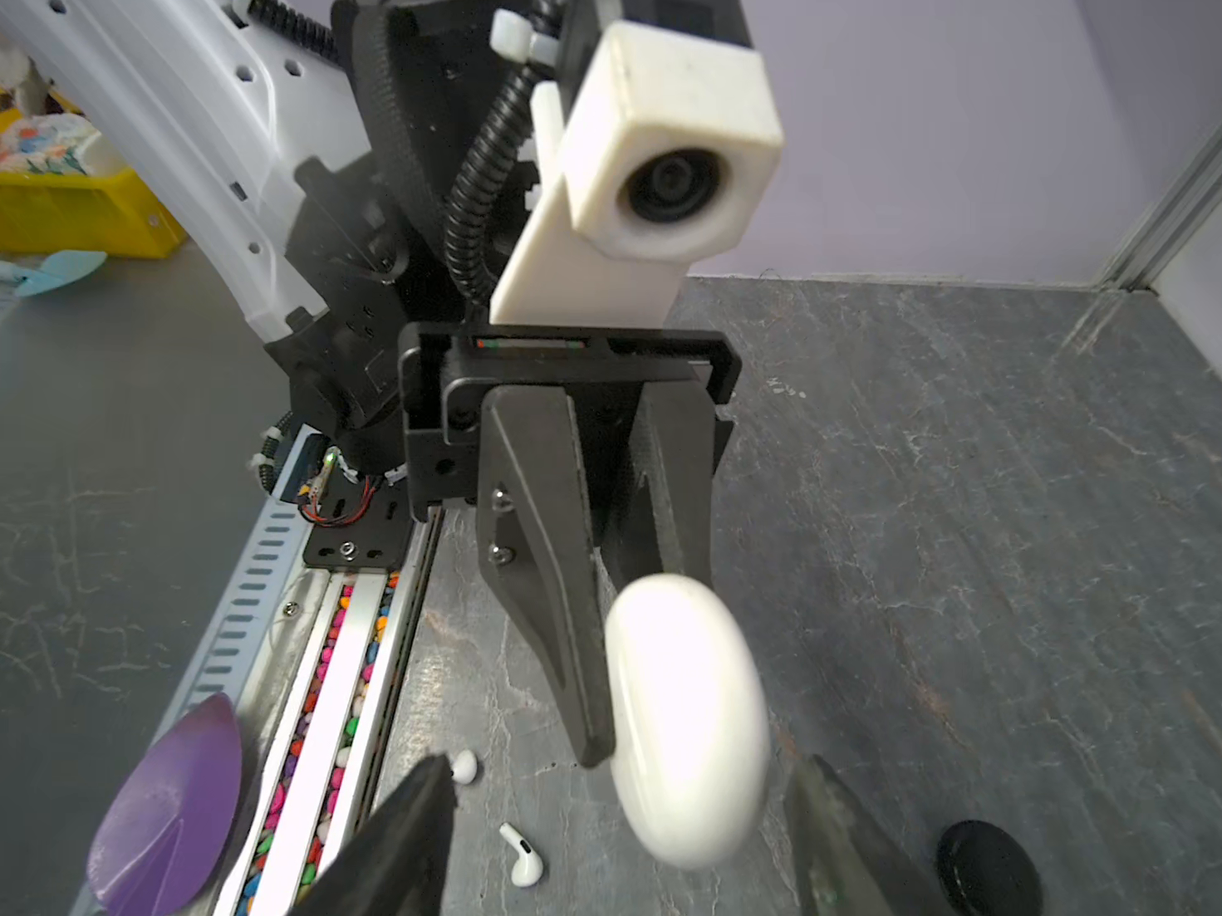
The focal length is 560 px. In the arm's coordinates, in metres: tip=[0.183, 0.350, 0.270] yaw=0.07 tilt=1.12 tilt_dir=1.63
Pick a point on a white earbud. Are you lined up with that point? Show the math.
White earbud: pixel (529, 863)
Where the gripper would land if lowered straight down: (599, 879)
Error right in the image: about -0.038 m
Error up in the image: about 0.007 m
Image right, in the arm's axes = (cos(yaw), sin(yaw)) = (cos(0.07), sin(0.07)) = (0.998, 0.070)
Image up, in the arm's axes = (-sin(yaw), cos(yaw)) = (-0.070, 0.998)
Move = error right * image right + error up * image up = -0.038 * (0.998, 0.070) + 0.007 * (-0.070, 0.998) = (-0.038, 0.004) m
Goal = tip + move = (0.183, 0.350) + (-0.038, 0.004) = (0.145, 0.354) m
Length of the move = sqrt((-0.038)^2 + 0.004^2) = 0.038 m
Lined up (within 0.02 m)? 0.038 >= 0.02, so no
